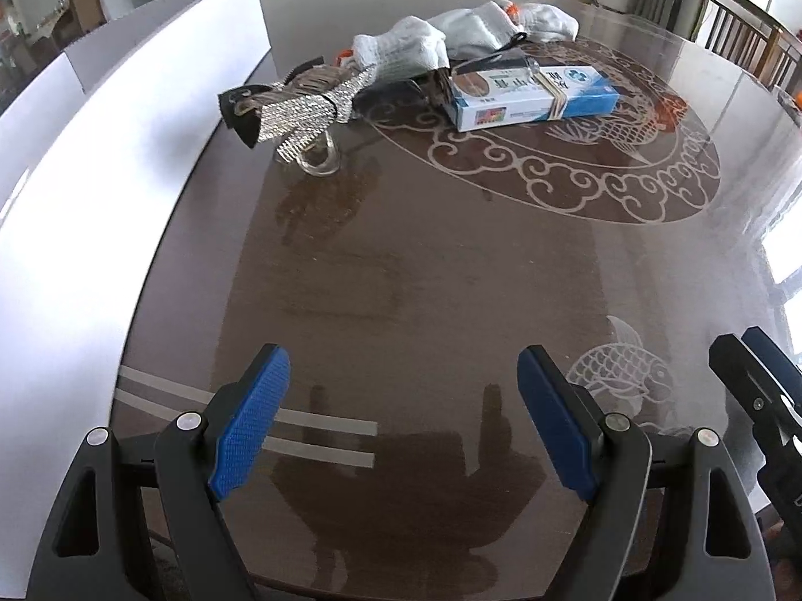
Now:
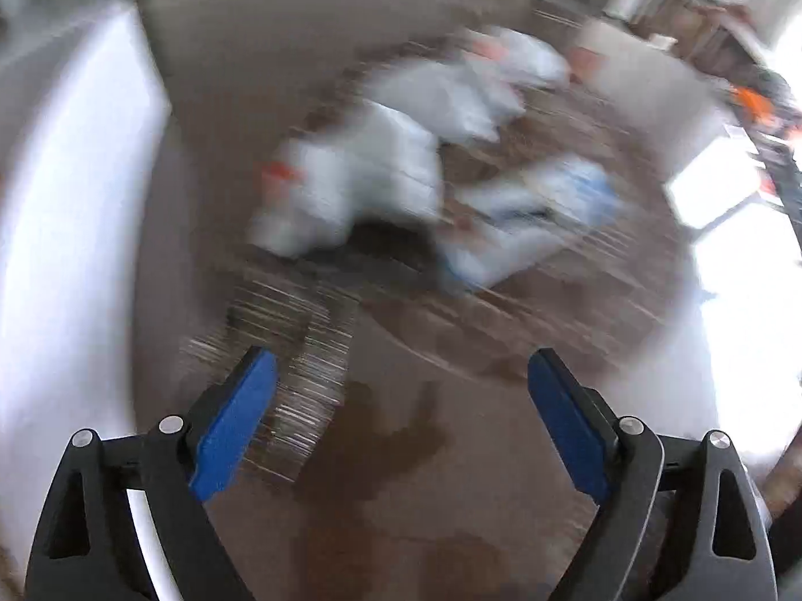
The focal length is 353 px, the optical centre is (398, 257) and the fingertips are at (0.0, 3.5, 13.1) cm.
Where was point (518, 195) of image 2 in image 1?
[511, 69]
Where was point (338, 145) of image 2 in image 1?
[379, 35]
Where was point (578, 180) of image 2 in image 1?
[571, 71]
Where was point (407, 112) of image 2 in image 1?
[430, 23]
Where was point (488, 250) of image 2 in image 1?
[483, 94]
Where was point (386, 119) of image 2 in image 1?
[413, 21]
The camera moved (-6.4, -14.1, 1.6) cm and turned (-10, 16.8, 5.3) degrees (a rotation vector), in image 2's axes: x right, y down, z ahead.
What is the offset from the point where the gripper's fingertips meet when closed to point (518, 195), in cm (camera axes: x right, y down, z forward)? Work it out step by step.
Match in image 1: (511, 69)
Lens distortion: too large to triangulate
Estimated depth ~ 19.5 cm
Right of the camera ~ 7.0 cm
Down from the camera ~ -3.6 cm
Offset = (right, down, depth) - fingertips = (7.0, -3.6, 19.5) - (0.0, 3.5, 13.1) = (7.0, -7.1, 6.4) cm
Between the fingers? no
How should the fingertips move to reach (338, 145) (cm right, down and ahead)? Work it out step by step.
Match in image 1: (379, 35)
Lens distortion: too large to triangulate
Estimated depth ~ 17.7 cm
Right of the camera ~ -3.1 cm
Down from the camera ~ -5.9 cm
Offset = (right, down, depth) - fingertips = (-3.1, -5.9, 17.7) - (0.0, 3.5, 13.1) = (-3.1, -9.4, 4.6) cm
Between the fingers? no
